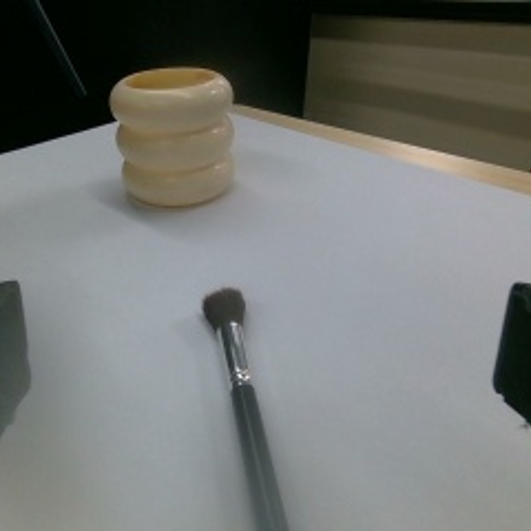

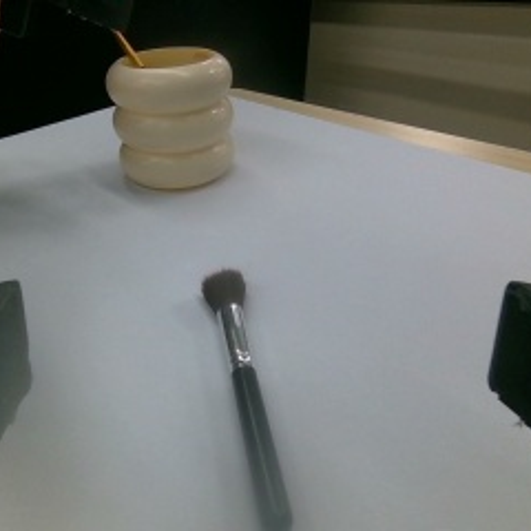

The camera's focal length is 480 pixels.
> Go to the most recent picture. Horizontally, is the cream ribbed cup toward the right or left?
left
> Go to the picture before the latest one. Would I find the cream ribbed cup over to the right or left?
left
